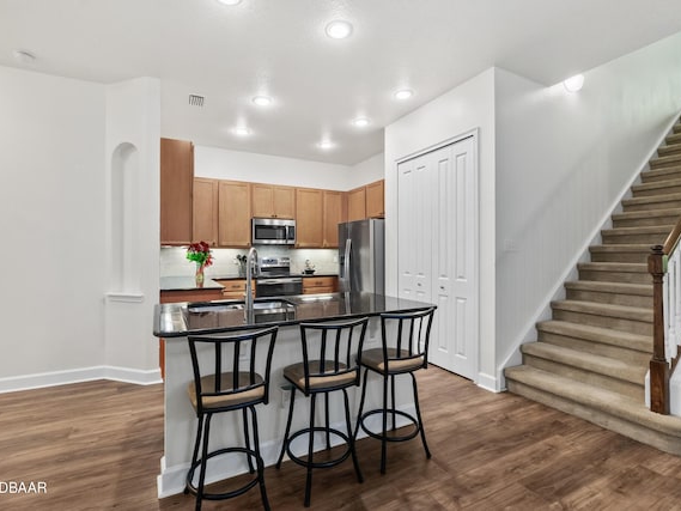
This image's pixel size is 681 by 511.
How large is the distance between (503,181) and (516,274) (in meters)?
0.89

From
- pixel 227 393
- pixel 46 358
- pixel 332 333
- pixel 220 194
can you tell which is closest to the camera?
pixel 227 393

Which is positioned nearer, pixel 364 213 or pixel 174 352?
pixel 174 352

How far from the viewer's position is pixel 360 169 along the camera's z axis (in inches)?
251

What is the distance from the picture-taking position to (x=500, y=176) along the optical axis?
3.21 metres

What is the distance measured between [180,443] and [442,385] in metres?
2.32

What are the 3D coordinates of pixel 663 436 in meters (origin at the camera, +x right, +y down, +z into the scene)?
(2.04, 1.15, 2.27)

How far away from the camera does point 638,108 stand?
4.38 metres

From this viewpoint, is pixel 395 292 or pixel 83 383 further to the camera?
pixel 395 292

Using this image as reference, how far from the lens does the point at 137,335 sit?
132 inches

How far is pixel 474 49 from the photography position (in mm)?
2893

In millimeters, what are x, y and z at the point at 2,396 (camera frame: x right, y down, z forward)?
(-2921, 1222, 2963)

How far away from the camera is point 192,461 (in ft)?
6.06

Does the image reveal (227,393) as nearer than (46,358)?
Yes

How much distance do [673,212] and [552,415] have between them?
8.84 feet

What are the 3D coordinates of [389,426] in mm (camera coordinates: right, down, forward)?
(343, 1206, 2475)

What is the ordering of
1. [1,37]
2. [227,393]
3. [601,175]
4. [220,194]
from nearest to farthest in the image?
[227,393]
[1,37]
[601,175]
[220,194]

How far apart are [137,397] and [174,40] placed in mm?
2955

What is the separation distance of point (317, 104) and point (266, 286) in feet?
8.84

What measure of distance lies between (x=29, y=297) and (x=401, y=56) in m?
3.96

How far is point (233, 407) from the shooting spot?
1.63 meters

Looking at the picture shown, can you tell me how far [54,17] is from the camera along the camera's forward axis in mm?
2433

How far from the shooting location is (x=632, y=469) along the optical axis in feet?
6.81
